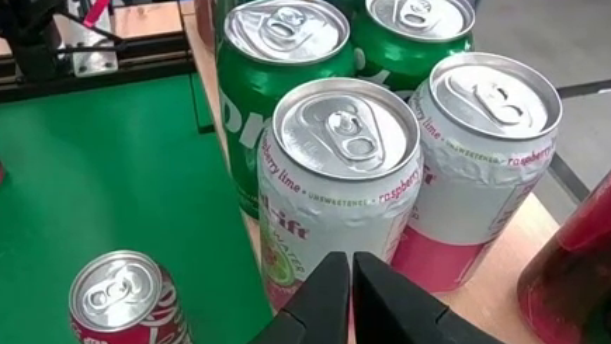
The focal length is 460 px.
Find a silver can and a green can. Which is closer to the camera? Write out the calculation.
Silver can: at (340, 157), depth ≈ 16.1 cm
Green can: at (284, 48), depth ≈ 19.4 cm
Compare the depths: 16.1 < 19.4
Closer to the camera: silver can
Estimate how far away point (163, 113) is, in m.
0.549
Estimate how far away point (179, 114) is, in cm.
55.0
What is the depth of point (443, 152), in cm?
18.1
